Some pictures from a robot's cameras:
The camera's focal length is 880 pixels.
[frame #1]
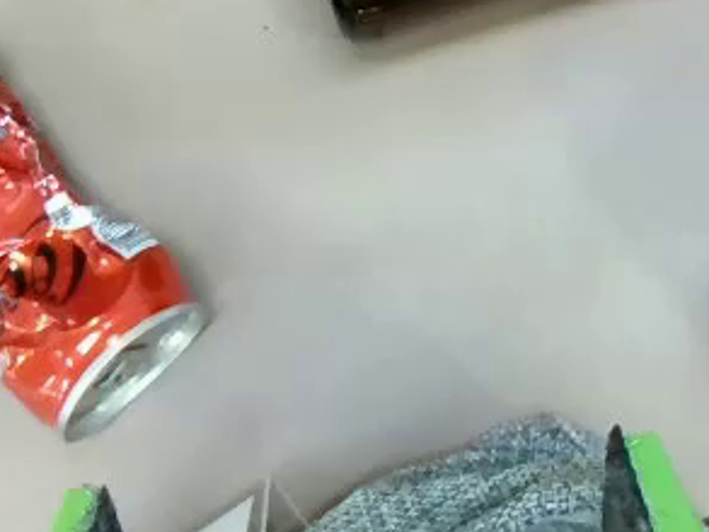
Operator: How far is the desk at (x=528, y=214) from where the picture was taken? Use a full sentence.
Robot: The camera is separated from the desk at (x=528, y=214) by 24.1 centimetres.
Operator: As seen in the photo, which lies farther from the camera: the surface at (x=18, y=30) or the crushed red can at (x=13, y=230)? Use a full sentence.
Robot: In this photo, of the surface at (x=18, y=30) and the crushed red can at (x=13, y=230), the more distant one is the surface at (x=18, y=30).
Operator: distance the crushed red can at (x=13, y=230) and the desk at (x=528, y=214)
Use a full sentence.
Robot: The straight-line distance between the crushed red can at (x=13, y=230) and the desk at (x=528, y=214) is 14.0 centimetres.
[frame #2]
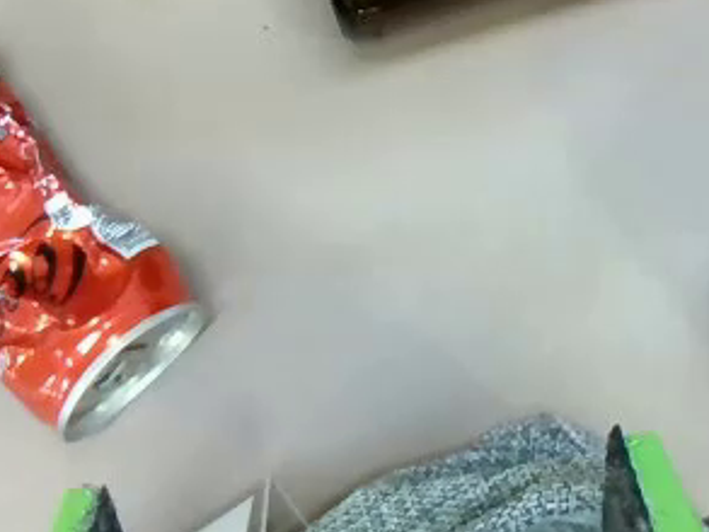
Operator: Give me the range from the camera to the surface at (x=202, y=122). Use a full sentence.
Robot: In camera coordinates, the surface at (x=202, y=122) has a depth of 25.6 centimetres.
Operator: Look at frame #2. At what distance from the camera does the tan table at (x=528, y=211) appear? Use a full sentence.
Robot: Judging by eye, the tan table at (x=528, y=211) is 24.1 centimetres from the camera.
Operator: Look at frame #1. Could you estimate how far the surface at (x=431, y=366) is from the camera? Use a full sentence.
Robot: The distance from the camera to the surface at (x=431, y=366) is 24.1 centimetres.
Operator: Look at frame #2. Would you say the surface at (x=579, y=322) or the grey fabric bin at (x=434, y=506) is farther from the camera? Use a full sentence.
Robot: Of the surface at (x=579, y=322) and the grey fabric bin at (x=434, y=506), the one farther from the camera is the surface at (x=579, y=322).
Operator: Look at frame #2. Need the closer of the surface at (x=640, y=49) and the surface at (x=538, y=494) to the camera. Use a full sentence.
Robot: Comparing how far the surface at (x=640, y=49) and the surface at (x=538, y=494) are from the camera, the nearer is the surface at (x=538, y=494).
